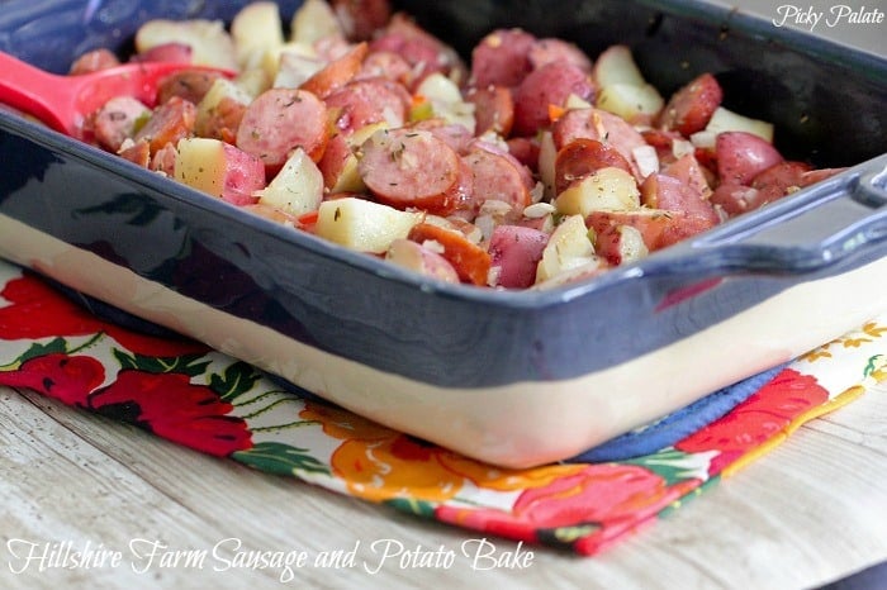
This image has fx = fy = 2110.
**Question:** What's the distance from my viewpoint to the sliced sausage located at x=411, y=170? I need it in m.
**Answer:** Close to 0.720 metres.

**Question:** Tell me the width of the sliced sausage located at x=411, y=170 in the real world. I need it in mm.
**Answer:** Roughly 36 millimetres.

